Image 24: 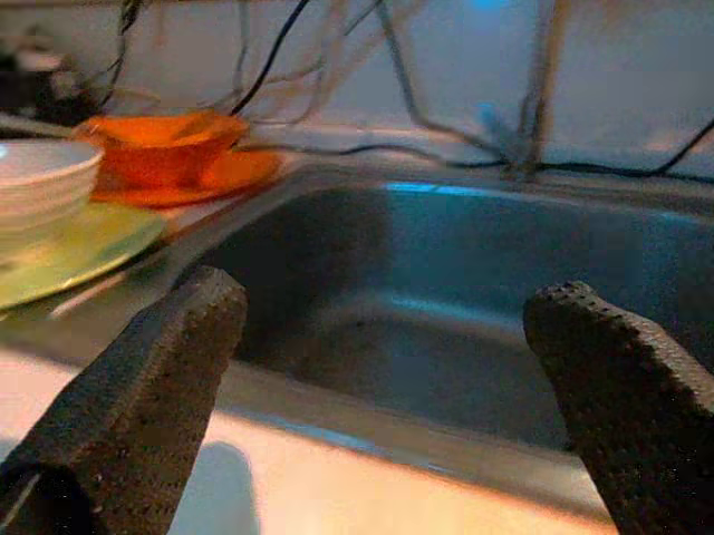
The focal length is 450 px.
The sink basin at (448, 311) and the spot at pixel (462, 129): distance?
Around 228 mm
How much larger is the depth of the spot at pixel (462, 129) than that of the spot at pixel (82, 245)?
Around 217 mm
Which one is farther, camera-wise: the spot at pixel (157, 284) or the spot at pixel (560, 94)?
The spot at pixel (560, 94)
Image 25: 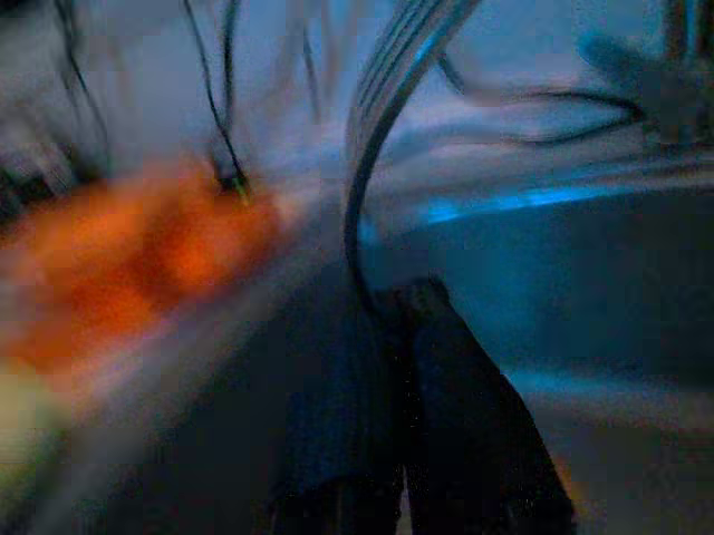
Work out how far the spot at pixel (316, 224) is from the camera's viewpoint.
Around 348 mm
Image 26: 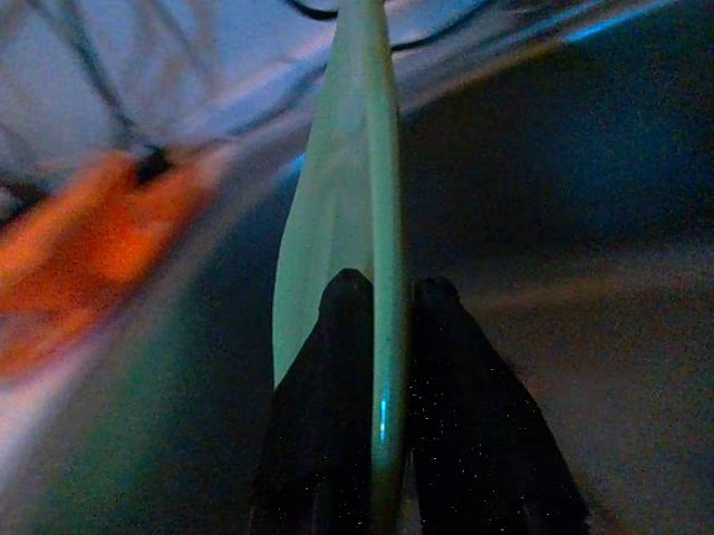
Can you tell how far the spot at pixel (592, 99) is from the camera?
Around 239 mm
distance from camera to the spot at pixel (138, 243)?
Around 349 mm
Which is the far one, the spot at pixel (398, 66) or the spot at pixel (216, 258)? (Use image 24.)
The spot at pixel (398, 66)
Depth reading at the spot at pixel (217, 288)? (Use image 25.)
Around 300 mm
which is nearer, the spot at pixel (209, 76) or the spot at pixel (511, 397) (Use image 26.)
The spot at pixel (511, 397)
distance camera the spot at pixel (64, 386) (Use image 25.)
Around 248 mm
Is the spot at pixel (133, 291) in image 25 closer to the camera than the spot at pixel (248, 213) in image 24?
Yes
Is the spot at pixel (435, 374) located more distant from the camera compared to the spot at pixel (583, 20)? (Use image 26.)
No
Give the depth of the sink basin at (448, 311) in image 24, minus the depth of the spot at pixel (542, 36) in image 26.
303 mm
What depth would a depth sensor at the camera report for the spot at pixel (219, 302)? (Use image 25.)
Around 285 mm
